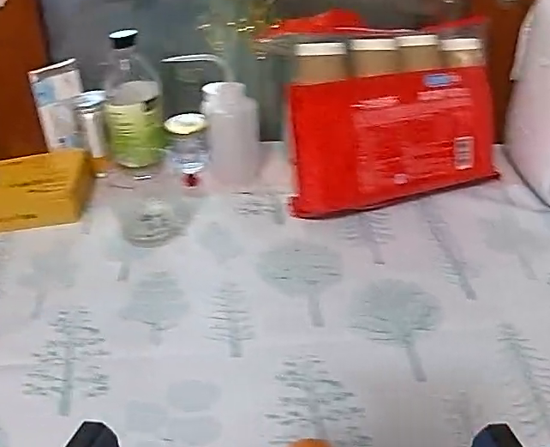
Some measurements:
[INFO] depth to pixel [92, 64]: 70.8 centimetres
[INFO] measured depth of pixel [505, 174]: 71.8 centimetres
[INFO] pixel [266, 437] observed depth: 40.8 centimetres
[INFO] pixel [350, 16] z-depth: 60.1 centimetres
